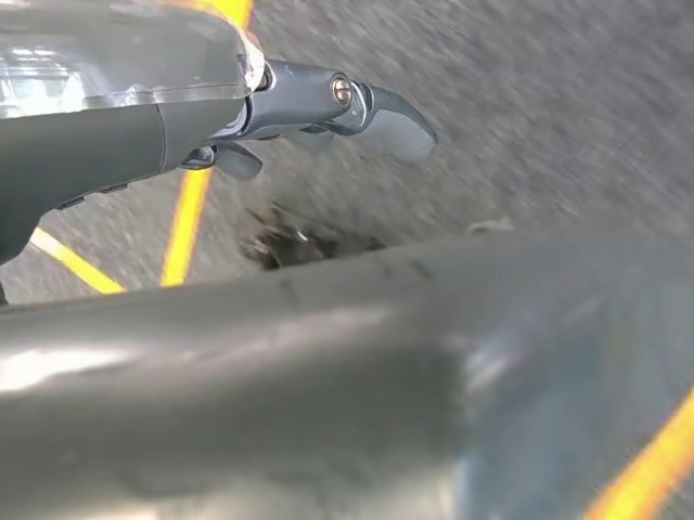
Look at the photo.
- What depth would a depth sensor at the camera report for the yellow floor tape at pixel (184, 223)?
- The z-distance from the camera to the yellow floor tape at pixel (184, 223) is 47.5 centimeters.
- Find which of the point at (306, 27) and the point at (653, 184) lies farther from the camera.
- Checking the point at (306, 27) against the point at (653, 184), the farther from the camera turns out to be the point at (306, 27).
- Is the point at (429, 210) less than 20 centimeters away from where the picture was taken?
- No
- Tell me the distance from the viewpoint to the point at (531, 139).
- From where the picture was taken, the point at (531, 139) is about 34.4 centimeters away.
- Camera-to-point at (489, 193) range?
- Looking through the camera, the point at (489, 193) is about 36.3 centimeters away.
